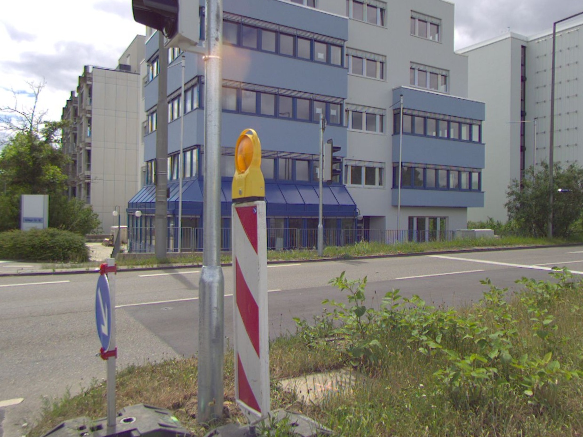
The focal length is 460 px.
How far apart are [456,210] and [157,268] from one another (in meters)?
30.7

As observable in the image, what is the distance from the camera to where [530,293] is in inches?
228

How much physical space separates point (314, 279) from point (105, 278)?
4.26 meters

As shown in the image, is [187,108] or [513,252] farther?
[187,108]

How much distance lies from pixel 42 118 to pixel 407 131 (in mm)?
23605

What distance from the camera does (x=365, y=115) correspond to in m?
35.4

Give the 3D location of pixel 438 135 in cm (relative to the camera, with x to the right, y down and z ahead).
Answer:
(1086, -596, 3480)

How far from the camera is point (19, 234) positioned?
1504cm

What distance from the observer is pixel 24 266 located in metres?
11.7

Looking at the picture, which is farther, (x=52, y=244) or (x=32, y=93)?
(x=32, y=93)

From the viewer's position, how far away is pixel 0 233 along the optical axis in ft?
50.5

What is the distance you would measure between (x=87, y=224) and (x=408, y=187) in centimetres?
2240

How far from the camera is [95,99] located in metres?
50.1

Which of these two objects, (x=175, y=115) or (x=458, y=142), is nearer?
(x=175, y=115)

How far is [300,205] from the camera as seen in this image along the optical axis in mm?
27105

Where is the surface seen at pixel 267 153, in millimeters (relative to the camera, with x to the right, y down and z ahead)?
(-1410, -3741, 27339)

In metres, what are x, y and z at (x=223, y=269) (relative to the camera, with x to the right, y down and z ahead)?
(-1.64, 1.16, 11.07)

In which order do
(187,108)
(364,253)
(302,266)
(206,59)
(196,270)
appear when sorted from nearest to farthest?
1. (206,59)
2. (196,270)
3. (302,266)
4. (364,253)
5. (187,108)

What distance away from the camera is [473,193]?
37.1 meters

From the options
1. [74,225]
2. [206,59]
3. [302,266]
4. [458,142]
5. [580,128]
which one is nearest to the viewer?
[206,59]

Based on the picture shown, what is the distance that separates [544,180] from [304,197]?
12.2 m

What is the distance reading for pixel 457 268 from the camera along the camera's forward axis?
1143 cm

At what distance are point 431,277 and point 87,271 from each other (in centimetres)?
787
